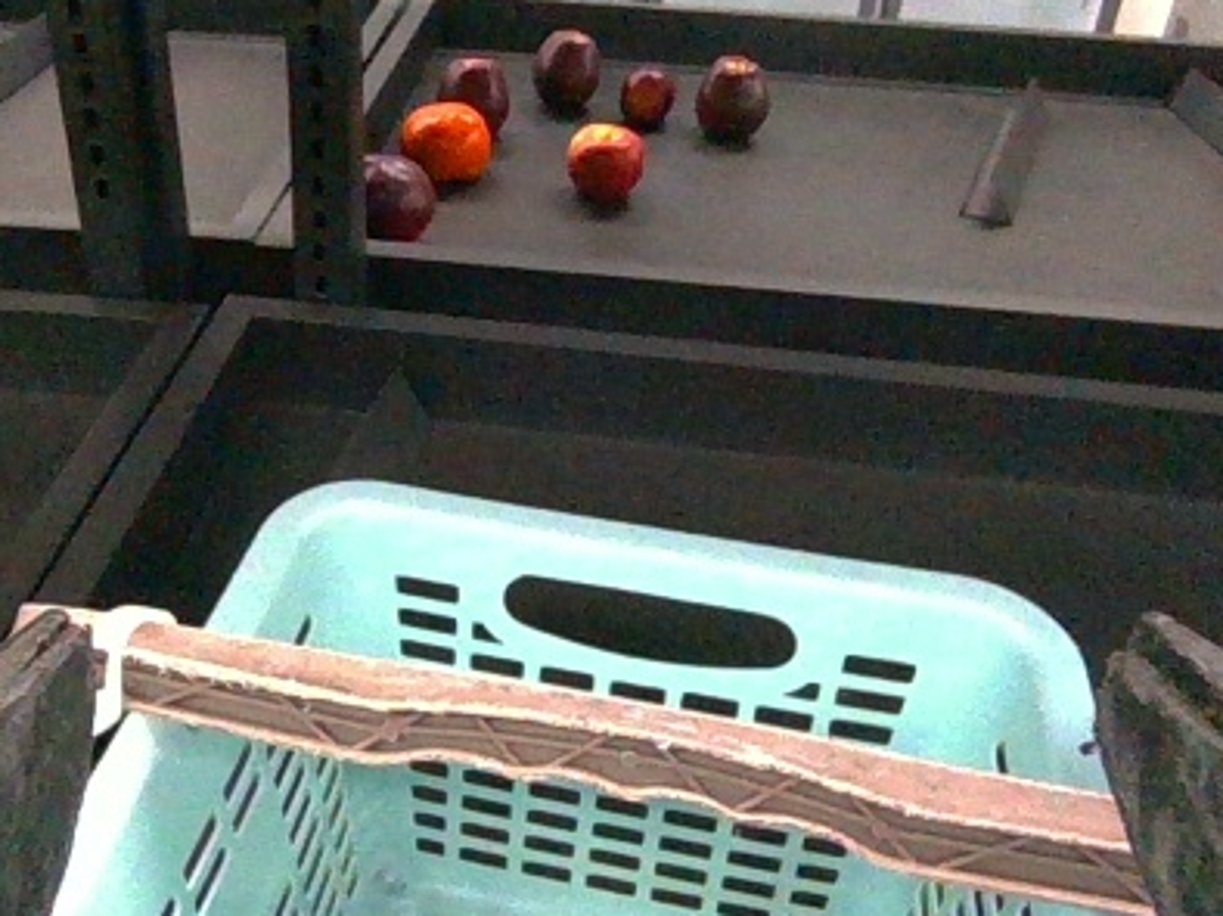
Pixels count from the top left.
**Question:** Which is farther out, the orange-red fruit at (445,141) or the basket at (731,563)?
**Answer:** The orange-red fruit is further.

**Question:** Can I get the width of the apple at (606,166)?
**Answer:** Something like 7.5 centimetres.

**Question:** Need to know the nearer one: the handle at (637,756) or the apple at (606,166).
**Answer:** The nearer one is the handle.

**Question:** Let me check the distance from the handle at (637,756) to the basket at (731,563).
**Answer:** approx 18.5 centimetres

